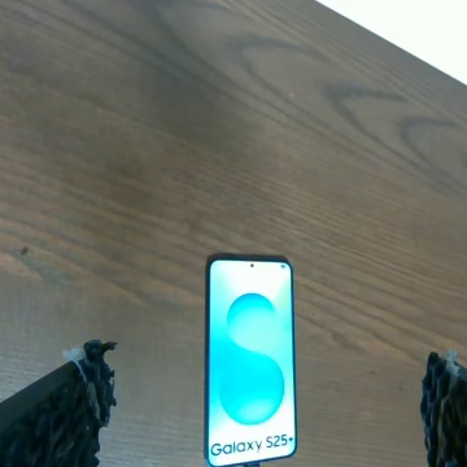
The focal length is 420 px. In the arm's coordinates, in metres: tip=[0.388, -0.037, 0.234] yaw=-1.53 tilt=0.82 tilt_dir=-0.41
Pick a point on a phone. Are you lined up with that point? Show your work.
Phone: at (251, 349)
Where the gripper would land, going straight down: (126, 355)
Error right in the image ≈ 0.093 m
Error up in the image ≈ 0.006 m
Image right, in the arm's axes = (cos(yaw), sin(yaw)) = (cos(-1.53), sin(-1.53)) = (0.041, -0.999)
Image up, in the arm's axes = (-sin(yaw), cos(yaw)) = (0.999, 0.041)
Move = error right × image right + error up × image up = 0.093 × (0.041, -0.999) + 0.006 × (0.999, 0.041) = (0.010, -0.093) m
Goal = tip + move = (0.388, -0.037) + (0.010, -0.093) = (0.398, -0.130) m
Length of the move = √(0.010² + (-0.093)²) = 0.094 m
Lined up (within 0.02 m)? 0.094 ≥ 0.02, so no
